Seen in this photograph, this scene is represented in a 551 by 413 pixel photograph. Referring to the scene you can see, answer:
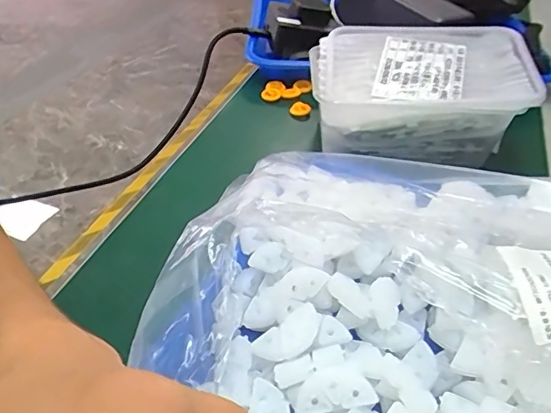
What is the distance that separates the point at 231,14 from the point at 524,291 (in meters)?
2.675

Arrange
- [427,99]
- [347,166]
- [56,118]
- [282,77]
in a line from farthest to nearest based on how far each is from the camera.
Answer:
1. [56,118]
2. [282,77]
3. [427,99]
4. [347,166]

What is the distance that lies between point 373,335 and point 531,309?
0.091m

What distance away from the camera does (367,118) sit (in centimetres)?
41.6

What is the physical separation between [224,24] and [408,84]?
242.0cm

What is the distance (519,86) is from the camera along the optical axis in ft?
1.379

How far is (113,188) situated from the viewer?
4.840 ft

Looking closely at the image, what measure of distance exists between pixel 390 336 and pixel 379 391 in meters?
0.039

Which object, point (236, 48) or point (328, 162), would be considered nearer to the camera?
point (328, 162)

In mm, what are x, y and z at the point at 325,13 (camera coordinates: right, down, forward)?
(55, -211, 588)

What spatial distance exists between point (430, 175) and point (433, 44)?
17.3cm

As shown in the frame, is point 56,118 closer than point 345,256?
No

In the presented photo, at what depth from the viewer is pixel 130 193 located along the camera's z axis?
1.471 m

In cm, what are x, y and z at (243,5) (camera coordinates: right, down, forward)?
(-15.4, -97.1, 260.7)

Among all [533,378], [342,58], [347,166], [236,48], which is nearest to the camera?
[533,378]

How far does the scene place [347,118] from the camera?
41.9 centimetres

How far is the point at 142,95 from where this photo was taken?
6.220 ft

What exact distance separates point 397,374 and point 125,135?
154.4 centimetres

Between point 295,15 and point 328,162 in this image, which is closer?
point 328,162

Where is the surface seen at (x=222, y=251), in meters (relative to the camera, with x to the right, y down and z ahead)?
(-0.025, 0.021, 0.251)

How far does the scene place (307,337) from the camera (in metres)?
0.282

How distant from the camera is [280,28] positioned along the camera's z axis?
0.561 metres

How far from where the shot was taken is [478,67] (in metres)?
0.448
